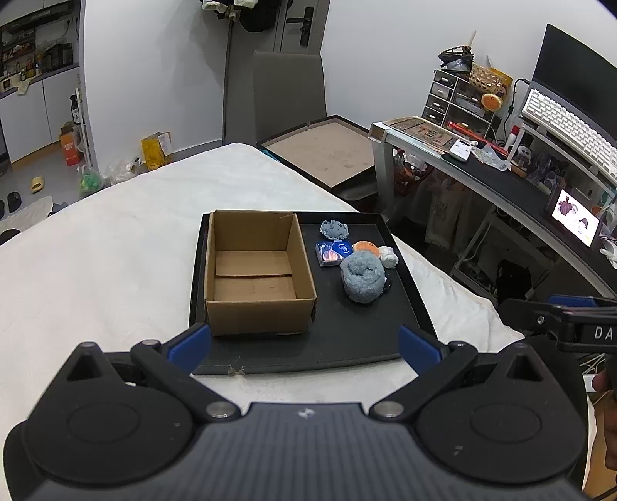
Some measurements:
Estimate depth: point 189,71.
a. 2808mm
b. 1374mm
b
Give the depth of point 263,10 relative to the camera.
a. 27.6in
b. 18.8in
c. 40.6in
c
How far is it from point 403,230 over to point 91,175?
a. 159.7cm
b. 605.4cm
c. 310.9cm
a
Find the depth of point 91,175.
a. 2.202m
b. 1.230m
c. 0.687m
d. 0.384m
b
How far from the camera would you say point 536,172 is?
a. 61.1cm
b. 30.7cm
a
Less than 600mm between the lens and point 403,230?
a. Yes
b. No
b
